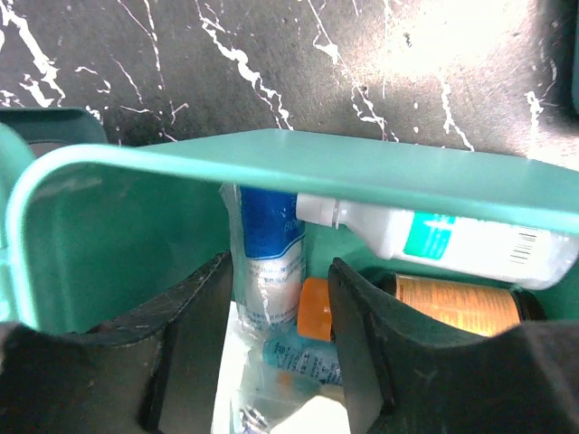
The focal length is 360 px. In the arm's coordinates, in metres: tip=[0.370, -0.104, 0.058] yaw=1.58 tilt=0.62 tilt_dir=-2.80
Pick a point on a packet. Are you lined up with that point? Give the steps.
Packet: at (267, 244)
Going straight down, the gripper lands at: (281, 259)
Offset right in the picture ~ -0.006 m
Offset up in the picture ~ 0.007 m
Picture right, in the arm's axes = (cos(yaw), sin(yaw)) = (cos(1.58), sin(1.58)) = (-0.009, 1.000)
Picture up, in the arm's axes = (-sin(yaw), cos(yaw)) = (-1.000, -0.009)
Move = offset right * picture right + offset up * picture up = -0.006 * (-0.009, 1.000) + 0.007 * (-1.000, -0.009) = (-0.007, -0.006) m
New position = tip + move = (0.370, -0.104) + (-0.007, -0.006) = (0.363, -0.110) m
Length of the move = sqrt((-0.007)**2 + (-0.006)**2) = 0.009 m
Lined up (within 0.02 m)? 0.009 < 0.02, so yes
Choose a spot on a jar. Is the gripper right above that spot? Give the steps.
Jar: at (457, 303)
Going straight down, the gripper lands at: (281, 259)
Offset right in the picture ~ 0.073 m
Offset up in the picture ~ -0.014 m
Picture right, in the arm's axes = (cos(yaw), sin(yaw)) = (cos(1.58), sin(1.58)) = (-0.009, 1.000)
Picture up, in the arm's axes = (-sin(yaw), cos(yaw)) = (-1.000, -0.009)
Move = offset right * picture right + offset up * picture up = 0.073 * (-0.009, 1.000) + (-0.014) * (-1.000, -0.009) = (0.013, 0.073) m
New position = tip + move = (0.370, -0.104) + (0.013, 0.073) = (0.383, -0.031) m
Length of the move = sqrt(0.013**2 + 0.073**2) = 0.074 m
Lined up (within 0.02 m)? 0.074 >= 0.02, so no
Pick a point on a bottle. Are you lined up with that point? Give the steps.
Bottle: at (434, 240)
Going straight down, the gripper lands at: (281, 259)
Offset right in the picture ~ 0.059 m
Offset up in the picture ~ 0.016 m
Picture right, in the arm's axes = (cos(yaw), sin(yaw)) = (cos(1.58), sin(1.58)) = (-0.009, 1.000)
Picture up, in the arm's axes = (-sin(yaw), cos(yaw)) = (-1.000, -0.009)
Move = offset right * picture right + offset up * picture up = 0.059 * (-0.009, 1.000) + 0.016 * (-1.000, -0.009) = (-0.017, 0.059) m
New position = tip + move = (0.370, -0.104) + (-0.017, 0.059) = (0.353, -0.045) m
Length of the move = sqrt((-0.017)**2 + 0.059**2) = 0.061 m
Lined up (within 0.02 m)? 0.061 >= 0.02, so no
